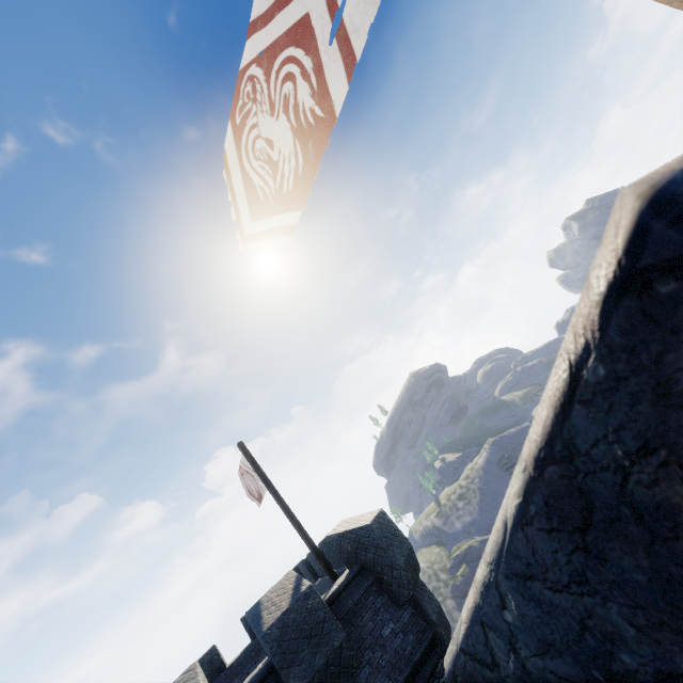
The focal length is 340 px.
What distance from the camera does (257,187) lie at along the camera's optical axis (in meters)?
3.59

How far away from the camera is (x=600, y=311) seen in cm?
33

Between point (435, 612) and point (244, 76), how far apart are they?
1095 cm

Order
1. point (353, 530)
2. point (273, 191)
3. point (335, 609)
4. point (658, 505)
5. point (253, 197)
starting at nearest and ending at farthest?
point (658, 505), point (273, 191), point (253, 197), point (335, 609), point (353, 530)

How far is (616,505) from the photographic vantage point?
0.38 metres

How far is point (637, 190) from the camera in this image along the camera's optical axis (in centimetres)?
29

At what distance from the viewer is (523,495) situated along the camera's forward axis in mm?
490

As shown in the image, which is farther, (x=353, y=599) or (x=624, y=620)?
(x=353, y=599)

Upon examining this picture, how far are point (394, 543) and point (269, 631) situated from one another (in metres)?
3.42

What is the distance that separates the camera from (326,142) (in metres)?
2.89

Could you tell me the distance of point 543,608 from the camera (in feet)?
1.74

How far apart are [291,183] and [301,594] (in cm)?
819

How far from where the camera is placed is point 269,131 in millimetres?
3283

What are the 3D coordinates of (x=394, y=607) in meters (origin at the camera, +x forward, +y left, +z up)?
(8.12, -1.26, -6.33)

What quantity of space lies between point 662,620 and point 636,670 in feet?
0.41

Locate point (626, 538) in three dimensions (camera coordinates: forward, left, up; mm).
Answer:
(385, -322, -222)

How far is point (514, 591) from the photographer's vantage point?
57 centimetres

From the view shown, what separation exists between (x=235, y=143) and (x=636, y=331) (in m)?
4.19

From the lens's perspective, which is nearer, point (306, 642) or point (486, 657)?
point (486, 657)

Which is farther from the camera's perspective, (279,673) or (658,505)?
(279,673)

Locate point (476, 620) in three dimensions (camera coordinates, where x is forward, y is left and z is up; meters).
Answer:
(0.70, -0.28, -0.57)

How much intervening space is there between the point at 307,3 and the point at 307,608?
9.58 metres

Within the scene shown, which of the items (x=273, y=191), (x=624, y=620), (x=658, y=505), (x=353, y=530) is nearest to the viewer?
(x=658, y=505)
